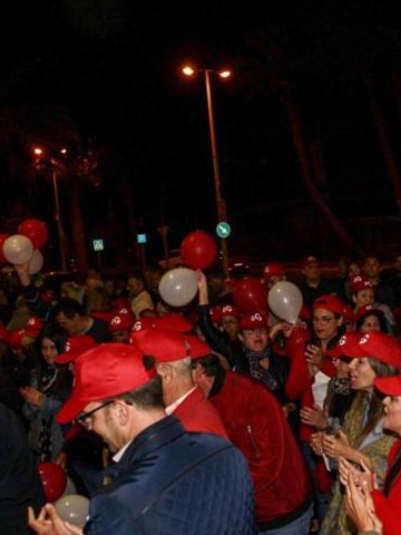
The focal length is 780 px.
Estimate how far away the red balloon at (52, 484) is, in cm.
513.7
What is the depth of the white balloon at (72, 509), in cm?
428.9
